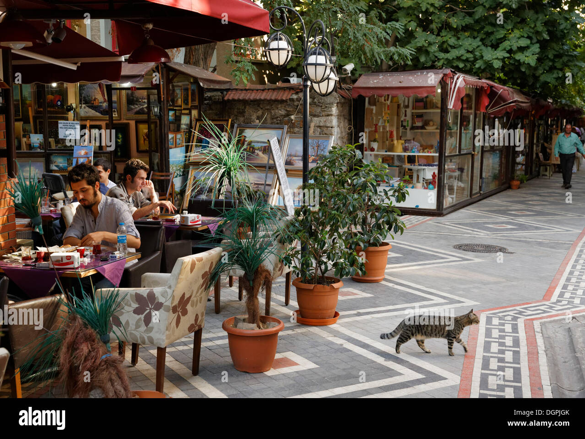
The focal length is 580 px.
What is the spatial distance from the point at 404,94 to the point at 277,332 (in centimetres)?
866

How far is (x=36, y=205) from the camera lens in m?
6.38

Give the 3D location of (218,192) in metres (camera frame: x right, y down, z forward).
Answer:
(-1.06, -0.38, 8.31)

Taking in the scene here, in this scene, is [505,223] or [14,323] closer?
[14,323]

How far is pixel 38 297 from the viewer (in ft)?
13.5

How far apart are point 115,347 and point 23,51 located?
299 cm

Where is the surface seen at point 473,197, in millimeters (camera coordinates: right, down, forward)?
(4881, -599, 15643)

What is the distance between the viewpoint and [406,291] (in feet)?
23.7

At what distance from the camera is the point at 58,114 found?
12279 mm

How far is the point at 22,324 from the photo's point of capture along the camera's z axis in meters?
3.61

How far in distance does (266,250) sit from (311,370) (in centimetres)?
104

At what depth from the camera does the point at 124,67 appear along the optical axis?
10.5 m

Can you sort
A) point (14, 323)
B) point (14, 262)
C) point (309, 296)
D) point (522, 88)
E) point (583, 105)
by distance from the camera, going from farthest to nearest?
point (583, 105), point (522, 88), point (309, 296), point (14, 262), point (14, 323)

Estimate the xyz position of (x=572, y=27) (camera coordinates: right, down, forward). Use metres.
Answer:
(7.34, -5.02, 15.23)

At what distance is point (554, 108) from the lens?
2452 cm

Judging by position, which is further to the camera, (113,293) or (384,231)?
(384,231)

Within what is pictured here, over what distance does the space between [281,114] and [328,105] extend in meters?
1.10

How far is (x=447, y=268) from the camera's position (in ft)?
27.8

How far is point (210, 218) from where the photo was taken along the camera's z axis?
750 cm

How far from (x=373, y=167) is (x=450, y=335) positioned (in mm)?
2231

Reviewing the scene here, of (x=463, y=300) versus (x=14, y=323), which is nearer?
(x=14, y=323)

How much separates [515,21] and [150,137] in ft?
32.4

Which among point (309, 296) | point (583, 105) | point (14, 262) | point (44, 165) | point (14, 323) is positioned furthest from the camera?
point (583, 105)
